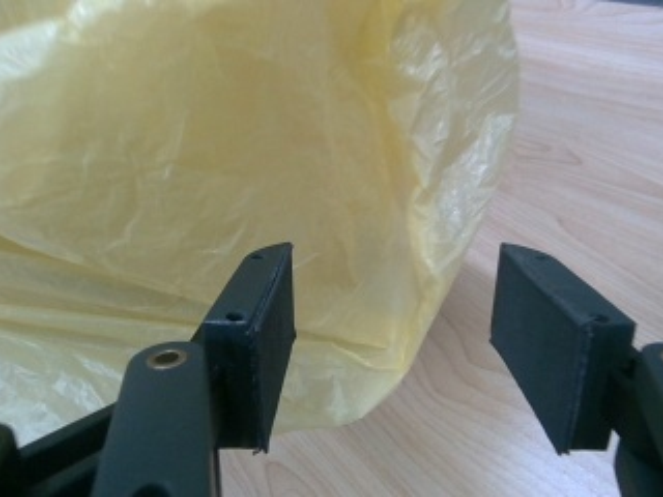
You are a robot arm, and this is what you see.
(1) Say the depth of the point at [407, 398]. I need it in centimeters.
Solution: 25.0 cm.
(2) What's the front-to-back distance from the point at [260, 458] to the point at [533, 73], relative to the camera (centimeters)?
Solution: 11.2 cm.
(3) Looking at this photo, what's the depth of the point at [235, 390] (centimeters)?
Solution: 7.5 cm.
